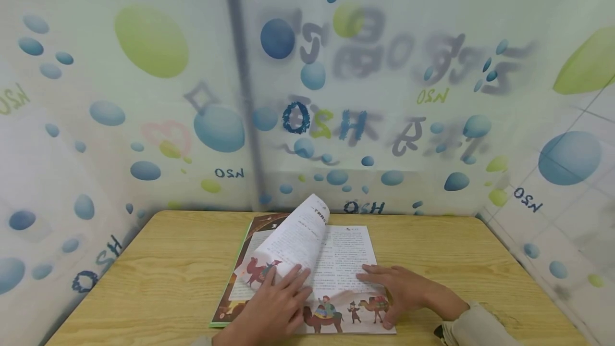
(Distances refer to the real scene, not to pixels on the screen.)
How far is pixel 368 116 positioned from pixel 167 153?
1.665 ft

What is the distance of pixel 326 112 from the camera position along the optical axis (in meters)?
0.510

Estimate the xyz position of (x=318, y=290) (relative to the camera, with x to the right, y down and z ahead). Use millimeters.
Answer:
(13, 283, 494)

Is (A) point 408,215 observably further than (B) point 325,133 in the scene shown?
Yes

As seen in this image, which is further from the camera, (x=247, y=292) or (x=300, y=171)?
(x=300, y=171)

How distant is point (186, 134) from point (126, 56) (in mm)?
190

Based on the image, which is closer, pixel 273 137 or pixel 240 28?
pixel 240 28

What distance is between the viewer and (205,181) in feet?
2.101

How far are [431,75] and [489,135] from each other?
23.0 centimetres

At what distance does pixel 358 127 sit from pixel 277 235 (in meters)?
0.336

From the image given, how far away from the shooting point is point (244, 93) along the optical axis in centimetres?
48.6

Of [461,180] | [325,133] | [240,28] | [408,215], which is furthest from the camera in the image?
[408,215]

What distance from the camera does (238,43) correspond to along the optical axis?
424mm

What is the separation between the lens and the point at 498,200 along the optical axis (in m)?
0.644

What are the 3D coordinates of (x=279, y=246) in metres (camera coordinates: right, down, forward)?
(-0.073, 0.185, 0.514)

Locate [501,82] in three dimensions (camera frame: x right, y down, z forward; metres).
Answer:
(0.400, -0.211, 0.484)

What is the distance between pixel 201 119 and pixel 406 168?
52.2 centimetres

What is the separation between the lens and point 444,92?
1.619ft

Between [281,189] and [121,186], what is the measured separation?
0.408m

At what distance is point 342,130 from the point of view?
1.743 ft

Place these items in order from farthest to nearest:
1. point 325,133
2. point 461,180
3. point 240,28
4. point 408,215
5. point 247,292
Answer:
point 408,215, point 461,180, point 325,133, point 247,292, point 240,28

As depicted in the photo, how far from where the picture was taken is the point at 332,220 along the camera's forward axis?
0.680m

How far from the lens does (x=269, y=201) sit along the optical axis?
0.698 meters
